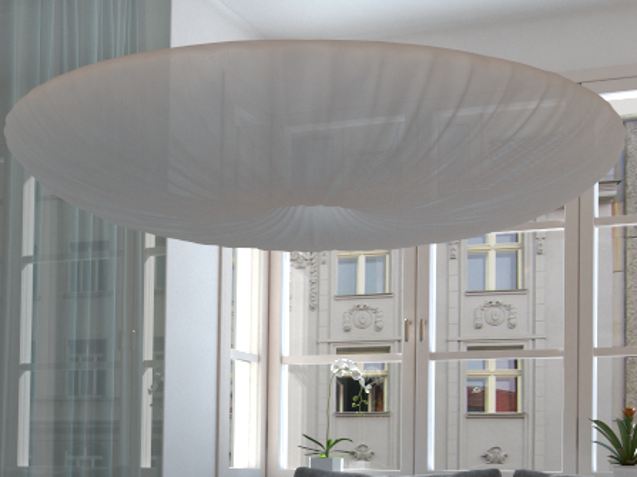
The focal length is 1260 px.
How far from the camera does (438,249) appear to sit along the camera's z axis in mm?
64838

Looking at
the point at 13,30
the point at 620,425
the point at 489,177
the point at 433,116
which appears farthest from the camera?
the point at 620,425

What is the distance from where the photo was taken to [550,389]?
60794 millimetres

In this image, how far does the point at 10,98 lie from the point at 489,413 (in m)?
59.5

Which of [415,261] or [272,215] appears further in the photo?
[415,261]

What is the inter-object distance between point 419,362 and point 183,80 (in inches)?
121

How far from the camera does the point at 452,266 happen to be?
2532 inches

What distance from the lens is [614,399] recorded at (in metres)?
59.2

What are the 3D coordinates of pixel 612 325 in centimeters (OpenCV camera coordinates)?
(1386, 412, 5994)

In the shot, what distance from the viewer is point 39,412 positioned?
156 inches

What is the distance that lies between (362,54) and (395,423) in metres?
62.7

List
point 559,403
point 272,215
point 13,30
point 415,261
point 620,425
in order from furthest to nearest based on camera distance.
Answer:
point 559,403, point 415,261, point 620,425, point 13,30, point 272,215

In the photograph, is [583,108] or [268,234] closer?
[583,108]

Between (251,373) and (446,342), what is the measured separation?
41516 millimetres

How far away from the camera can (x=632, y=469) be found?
4754 mm

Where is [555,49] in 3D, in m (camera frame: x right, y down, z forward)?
(0.97, -0.77, 5.42)

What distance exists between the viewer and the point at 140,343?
4.59 m

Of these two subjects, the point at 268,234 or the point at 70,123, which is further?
the point at 268,234

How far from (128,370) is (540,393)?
5808cm

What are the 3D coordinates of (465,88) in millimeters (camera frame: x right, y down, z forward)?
(280, -280, 2496)

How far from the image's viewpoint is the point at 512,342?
204ft

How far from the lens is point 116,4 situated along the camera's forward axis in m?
4.62

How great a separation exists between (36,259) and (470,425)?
5967 centimetres
